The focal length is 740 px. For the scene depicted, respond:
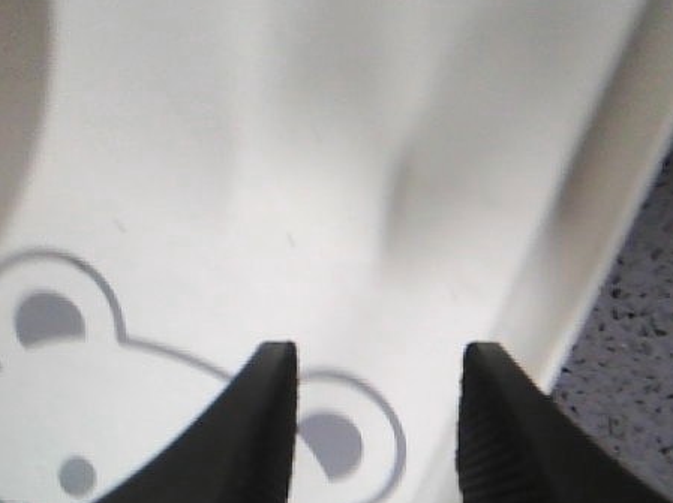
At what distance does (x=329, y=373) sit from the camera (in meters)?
0.17

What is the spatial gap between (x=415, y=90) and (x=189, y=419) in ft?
0.29

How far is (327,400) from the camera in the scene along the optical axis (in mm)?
176

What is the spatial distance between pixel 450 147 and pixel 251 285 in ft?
0.18

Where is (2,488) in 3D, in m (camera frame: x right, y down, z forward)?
(-0.085, 0.060, 0.200)

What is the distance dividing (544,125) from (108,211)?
10.1 cm

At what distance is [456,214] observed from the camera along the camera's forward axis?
159 millimetres

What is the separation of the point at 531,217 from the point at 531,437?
0.224ft

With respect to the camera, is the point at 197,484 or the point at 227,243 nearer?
the point at 197,484

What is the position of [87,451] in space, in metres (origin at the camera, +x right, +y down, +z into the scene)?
(-0.061, 0.049, 0.192)

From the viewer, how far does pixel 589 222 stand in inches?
5.99

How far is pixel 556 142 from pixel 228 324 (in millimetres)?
85

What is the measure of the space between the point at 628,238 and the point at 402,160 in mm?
51

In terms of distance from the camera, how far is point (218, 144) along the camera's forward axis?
0.17 meters

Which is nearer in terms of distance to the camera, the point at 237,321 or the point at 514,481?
the point at 514,481

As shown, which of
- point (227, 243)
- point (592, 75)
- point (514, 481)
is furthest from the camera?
point (227, 243)

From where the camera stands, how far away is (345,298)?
169 mm

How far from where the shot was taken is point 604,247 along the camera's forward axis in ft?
0.50

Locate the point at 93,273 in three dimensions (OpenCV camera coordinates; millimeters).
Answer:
(-57, 5, 181)

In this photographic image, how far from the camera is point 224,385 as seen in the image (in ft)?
0.54

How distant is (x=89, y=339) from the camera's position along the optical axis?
0.18 meters

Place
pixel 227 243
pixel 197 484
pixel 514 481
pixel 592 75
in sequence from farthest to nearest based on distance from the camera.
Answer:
pixel 227 243 > pixel 592 75 > pixel 514 481 > pixel 197 484
